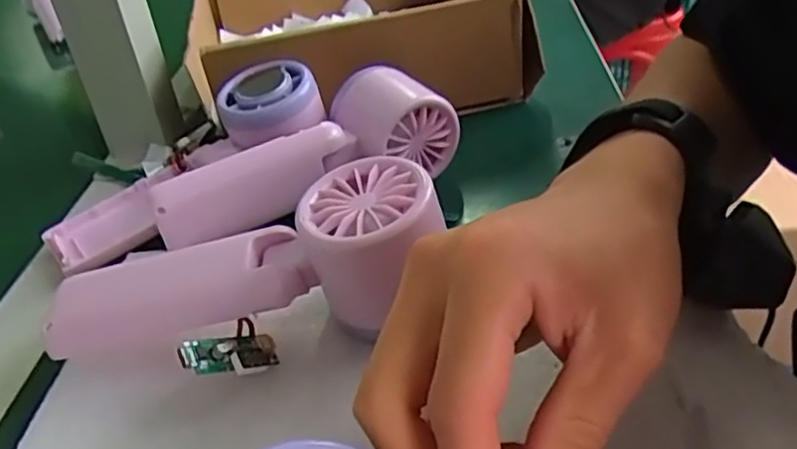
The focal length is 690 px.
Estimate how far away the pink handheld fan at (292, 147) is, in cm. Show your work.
Edge pixels: (150, 192), (452, 105)
True size ≈ 16.9 cm
Size in pixels = sqrt((452 - 150)^2 + (192 - 105)^2) = 314 px
Distance = focal length * true size / size in pixels = 690 * 16.9 / 314 = 37.1 cm
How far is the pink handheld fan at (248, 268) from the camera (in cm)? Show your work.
Edge pixels: (48, 356), (437, 196)
True size ≈ 17.3 cm
Size in pixels = sqrt((437 - 48)^2 + (356 - 196)^2) = 421 px
Distance = focal length * true size / size in pixels = 690 * 17.3 / 421 = 28.4 cm
